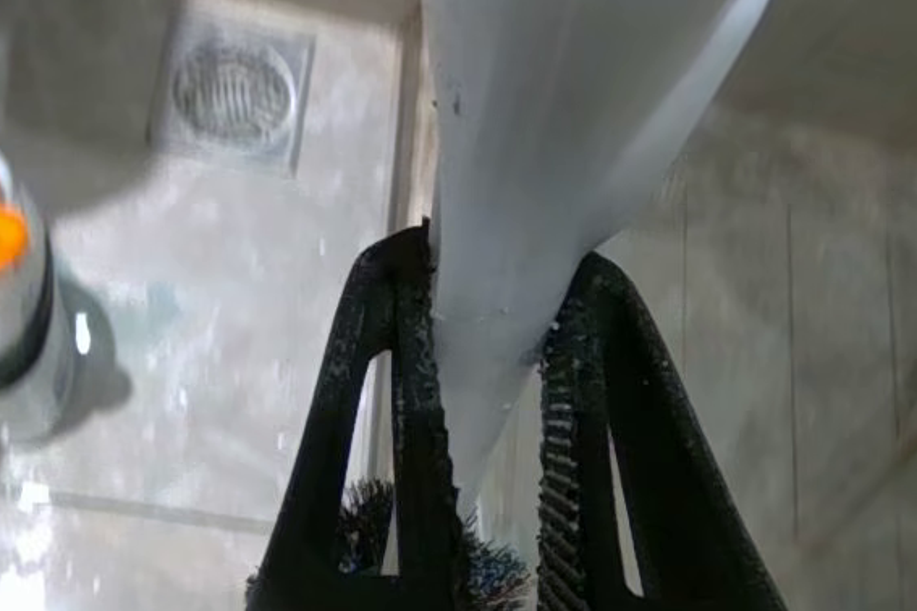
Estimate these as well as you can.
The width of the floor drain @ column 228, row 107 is 9.7 cm.
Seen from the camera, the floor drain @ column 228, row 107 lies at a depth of 70.7 cm.
